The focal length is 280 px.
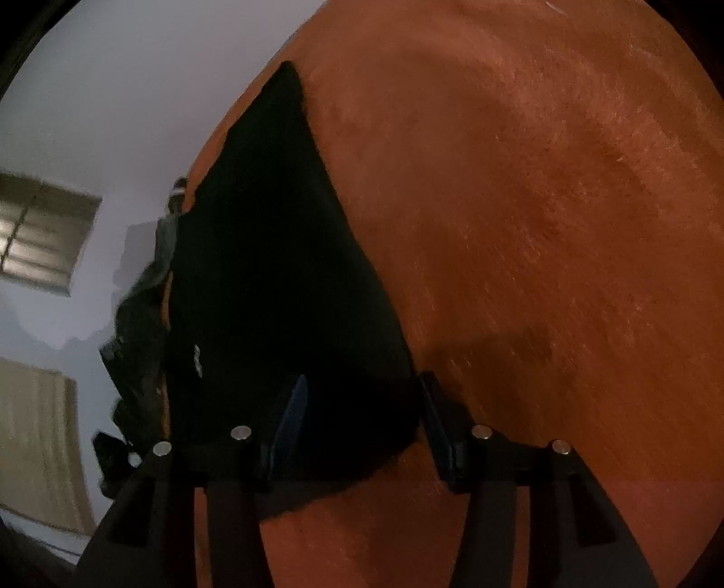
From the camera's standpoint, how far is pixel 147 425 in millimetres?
522

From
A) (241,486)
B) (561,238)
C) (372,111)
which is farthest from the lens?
(372,111)

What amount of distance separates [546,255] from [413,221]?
86 mm

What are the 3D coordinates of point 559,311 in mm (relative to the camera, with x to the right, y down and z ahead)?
(90, 3, 104)

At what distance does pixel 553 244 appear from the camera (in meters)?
0.109

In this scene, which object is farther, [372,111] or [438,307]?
[372,111]

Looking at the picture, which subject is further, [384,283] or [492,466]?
[384,283]

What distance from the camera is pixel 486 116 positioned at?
0.139 metres

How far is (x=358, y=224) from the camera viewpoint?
0.202m

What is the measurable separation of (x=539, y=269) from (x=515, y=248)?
1.7 centimetres

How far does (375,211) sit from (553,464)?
0.183 m

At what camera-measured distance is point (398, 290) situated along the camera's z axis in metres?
0.169

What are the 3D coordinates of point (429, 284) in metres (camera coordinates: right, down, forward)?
(0.038, -0.012, 0.155)

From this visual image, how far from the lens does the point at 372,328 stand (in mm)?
173

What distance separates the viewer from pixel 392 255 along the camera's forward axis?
0.580 feet

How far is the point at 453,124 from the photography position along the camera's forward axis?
157 millimetres

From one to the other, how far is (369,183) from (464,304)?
123 mm

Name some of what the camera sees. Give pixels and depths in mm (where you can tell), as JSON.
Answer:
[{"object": "black garment", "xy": [281, 290]}, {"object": "orange blanket", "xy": [521, 204], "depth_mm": 122}]
